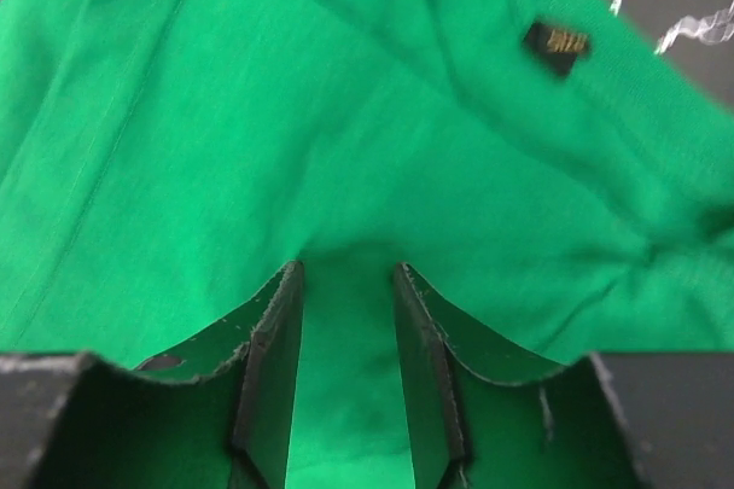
Prompt: The green cloth at [209, 100] sideways from the fingers: how far? Answer in a sentence.
Response: Measured sideways from the fingers, the position of the green cloth at [209, 100] is 1.7 inches to the left.

Prompt: what's the forward distance to the green cloth at [209, 100] from the fingertips along the gripper's axis
Answer in a sentence.
Response: Depth-wise, along the approach, the green cloth at [209, 100] lies in front of the fingers by 1.6 inches.

